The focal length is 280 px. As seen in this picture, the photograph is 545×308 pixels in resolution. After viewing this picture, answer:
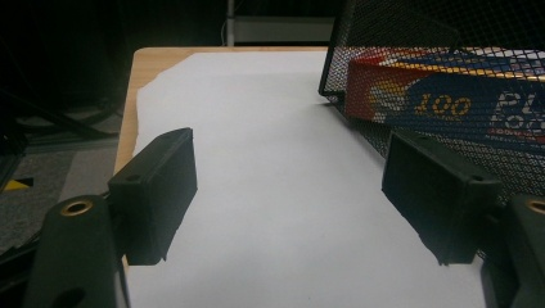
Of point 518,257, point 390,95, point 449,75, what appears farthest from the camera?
point 390,95

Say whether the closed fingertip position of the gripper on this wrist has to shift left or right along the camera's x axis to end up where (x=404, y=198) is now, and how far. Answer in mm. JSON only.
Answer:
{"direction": "right", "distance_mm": 42}

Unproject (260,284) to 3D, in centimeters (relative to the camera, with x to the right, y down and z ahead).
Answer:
(-0.7, 7.1, 15.2)

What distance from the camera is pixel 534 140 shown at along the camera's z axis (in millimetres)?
183

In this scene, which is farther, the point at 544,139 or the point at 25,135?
the point at 25,135

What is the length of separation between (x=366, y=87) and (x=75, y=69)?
141.9cm

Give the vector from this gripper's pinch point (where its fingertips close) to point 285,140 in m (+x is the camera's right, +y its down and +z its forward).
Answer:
(0.008, -0.008, 0.149)

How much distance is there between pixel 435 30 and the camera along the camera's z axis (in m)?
0.298

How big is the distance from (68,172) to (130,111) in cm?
99.0

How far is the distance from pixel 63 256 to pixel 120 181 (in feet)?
0.068

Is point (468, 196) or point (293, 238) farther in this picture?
point (293, 238)

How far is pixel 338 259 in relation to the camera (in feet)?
0.552

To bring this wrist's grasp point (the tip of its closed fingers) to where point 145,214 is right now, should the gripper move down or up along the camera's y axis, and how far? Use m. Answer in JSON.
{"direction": "down", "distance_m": 0.020}

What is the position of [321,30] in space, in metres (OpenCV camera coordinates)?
(0.324, -0.818, 1.831)

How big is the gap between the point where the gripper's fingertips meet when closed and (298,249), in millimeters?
90

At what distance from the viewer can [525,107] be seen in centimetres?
18.3

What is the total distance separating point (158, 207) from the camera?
7.6 cm

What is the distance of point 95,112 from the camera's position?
4.333 ft

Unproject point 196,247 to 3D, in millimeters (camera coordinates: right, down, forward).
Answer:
(-46, 55, 165)

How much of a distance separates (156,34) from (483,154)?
1.554 meters

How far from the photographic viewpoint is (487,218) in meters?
0.074

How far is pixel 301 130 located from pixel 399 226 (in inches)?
4.87

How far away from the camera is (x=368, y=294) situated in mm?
154

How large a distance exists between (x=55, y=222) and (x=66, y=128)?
52.17 inches

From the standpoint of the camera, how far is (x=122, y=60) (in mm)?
1291

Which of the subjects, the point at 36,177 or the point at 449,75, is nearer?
the point at 449,75

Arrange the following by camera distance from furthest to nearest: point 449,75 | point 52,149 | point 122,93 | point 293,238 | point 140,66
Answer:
point 122,93, point 52,149, point 140,66, point 449,75, point 293,238
